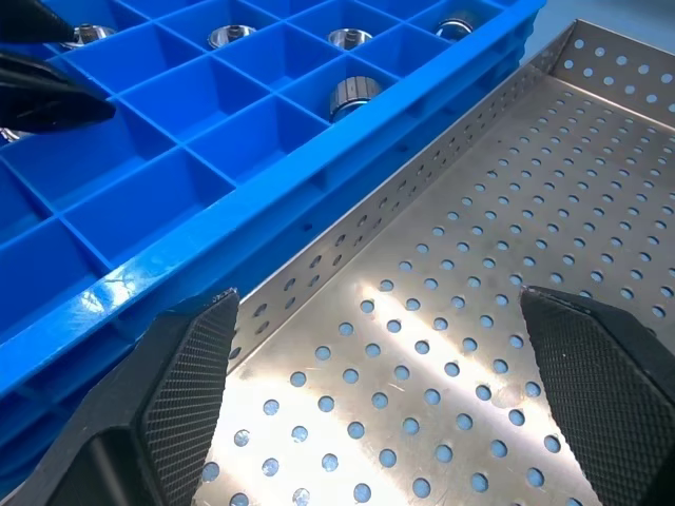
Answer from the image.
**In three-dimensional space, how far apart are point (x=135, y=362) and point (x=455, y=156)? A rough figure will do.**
27 centimeters.

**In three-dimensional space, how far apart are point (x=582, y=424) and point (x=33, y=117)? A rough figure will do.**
24 centimeters.

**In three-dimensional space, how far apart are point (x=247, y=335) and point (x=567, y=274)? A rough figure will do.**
20 centimeters.

